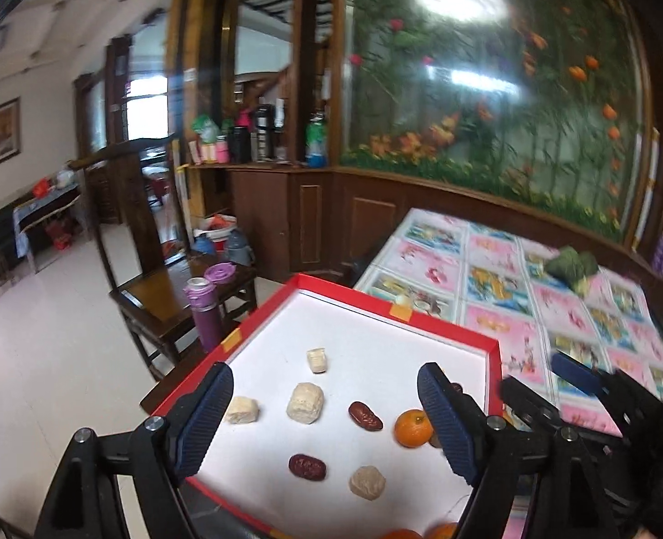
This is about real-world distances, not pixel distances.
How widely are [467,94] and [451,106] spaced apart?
0.113m

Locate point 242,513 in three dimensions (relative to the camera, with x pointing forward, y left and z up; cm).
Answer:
(11.9, 5.5, -15.1)

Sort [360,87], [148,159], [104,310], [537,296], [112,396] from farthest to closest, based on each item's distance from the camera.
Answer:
[148,159], [104,310], [360,87], [112,396], [537,296]

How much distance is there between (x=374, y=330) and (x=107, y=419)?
4.092 feet

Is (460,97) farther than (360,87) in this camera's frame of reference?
No

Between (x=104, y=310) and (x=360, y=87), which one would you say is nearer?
(x=360, y=87)

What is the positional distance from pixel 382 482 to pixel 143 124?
205.15 inches

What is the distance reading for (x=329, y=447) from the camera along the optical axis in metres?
0.189

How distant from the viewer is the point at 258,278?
1.823m

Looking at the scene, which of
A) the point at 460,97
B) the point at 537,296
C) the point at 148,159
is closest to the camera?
the point at 537,296

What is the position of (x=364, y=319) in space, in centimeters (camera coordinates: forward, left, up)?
(33.1, -3.9, -6.0)

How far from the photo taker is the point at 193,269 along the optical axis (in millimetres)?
956

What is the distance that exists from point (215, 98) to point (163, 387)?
197.2 centimetres

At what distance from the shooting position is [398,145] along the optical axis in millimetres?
1337

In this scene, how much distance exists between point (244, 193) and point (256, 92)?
83.0 cm

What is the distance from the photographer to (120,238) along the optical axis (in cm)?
247.4

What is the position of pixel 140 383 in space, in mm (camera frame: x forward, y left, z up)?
(987, 879, -506)

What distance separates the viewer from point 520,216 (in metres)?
1.152

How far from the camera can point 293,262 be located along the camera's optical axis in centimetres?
169.5

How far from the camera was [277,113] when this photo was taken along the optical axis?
5.362 ft

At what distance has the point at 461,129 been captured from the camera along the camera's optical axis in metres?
1.173

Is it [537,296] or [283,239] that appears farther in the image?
[283,239]

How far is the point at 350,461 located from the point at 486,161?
1467mm
